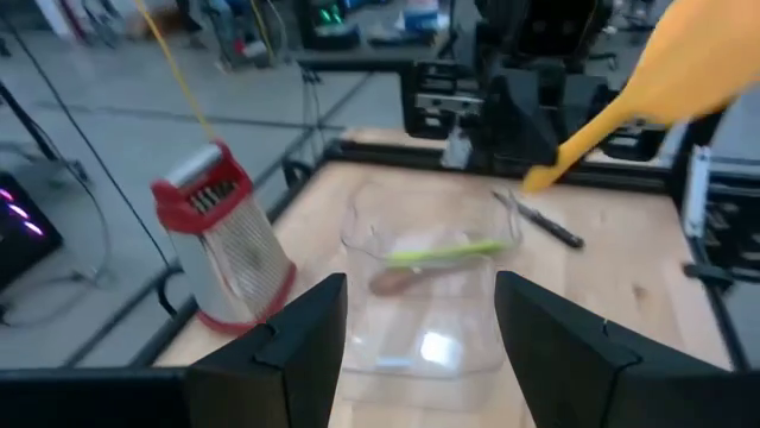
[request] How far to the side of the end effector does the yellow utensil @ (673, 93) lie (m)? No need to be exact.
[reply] right 0.11 m
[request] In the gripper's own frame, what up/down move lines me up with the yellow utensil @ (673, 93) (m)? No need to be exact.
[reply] up 0.05 m
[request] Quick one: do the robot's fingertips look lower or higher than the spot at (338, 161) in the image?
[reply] lower
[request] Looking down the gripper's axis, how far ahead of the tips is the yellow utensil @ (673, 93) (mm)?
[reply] 68 mm
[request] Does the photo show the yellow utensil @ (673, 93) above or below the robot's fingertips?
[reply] above
